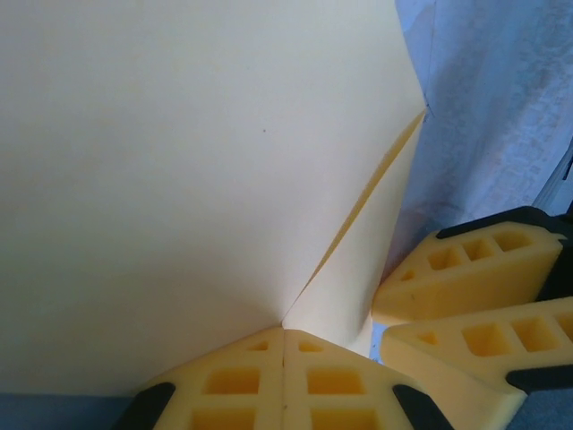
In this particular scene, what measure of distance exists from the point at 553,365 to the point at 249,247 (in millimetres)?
70

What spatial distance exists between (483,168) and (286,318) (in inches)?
5.93

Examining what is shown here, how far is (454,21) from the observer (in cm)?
10.4

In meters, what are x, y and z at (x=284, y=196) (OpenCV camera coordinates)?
(0.001, -0.004, 0.074)

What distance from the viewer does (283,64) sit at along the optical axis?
0.063 meters

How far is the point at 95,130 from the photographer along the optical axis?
4.5 centimetres

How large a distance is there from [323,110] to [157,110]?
0.124ft

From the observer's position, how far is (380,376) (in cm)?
6.6

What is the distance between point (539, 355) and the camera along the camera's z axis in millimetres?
78

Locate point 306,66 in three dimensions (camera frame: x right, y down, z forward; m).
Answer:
(0.005, -0.029, 0.067)

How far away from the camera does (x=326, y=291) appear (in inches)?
4.00

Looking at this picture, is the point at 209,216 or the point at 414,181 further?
the point at 414,181

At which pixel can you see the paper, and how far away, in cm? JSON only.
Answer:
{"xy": [179, 161], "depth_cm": 5.5}

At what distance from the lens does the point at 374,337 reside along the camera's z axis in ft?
0.499

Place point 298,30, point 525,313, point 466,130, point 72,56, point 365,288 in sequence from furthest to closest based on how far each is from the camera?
point 466,130 > point 365,288 > point 525,313 > point 298,30 > point 72,56

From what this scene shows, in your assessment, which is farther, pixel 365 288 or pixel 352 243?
pixel 365 288

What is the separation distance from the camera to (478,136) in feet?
0.527
